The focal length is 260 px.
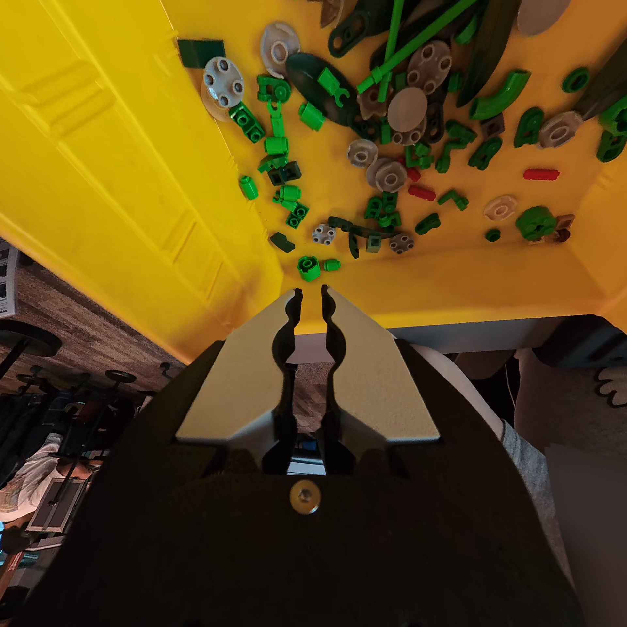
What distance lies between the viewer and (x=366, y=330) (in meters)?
0.100

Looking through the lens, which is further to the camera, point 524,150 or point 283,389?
point 524,150

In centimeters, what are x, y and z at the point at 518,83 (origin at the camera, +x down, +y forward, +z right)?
(-9.0, 10.3, 8.0)

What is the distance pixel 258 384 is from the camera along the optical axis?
78 millimetres

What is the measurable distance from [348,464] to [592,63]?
316 mm

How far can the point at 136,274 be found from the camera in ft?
0.290

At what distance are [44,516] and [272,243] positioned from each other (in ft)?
10.274

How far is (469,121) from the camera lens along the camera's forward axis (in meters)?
0.120

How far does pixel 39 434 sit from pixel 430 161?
9.928ft

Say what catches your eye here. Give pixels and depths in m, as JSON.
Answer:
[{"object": "small green cylinder", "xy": [331, 265], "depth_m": 0.188}, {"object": "green round brick", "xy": [308, 268], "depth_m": 0.188}, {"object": "yellow bin", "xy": [142, 176], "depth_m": 0.090}]

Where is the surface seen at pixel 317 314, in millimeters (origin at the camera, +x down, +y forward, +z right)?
(1, 175, 3)

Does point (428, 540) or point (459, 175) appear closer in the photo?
point (428, 540)

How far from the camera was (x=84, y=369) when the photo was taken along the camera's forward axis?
92.05 inches

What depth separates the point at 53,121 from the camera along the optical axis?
6.6cm

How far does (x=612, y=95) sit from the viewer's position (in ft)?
0.338

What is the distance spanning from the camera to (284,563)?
0.139 feet

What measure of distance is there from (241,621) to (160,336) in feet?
0.276
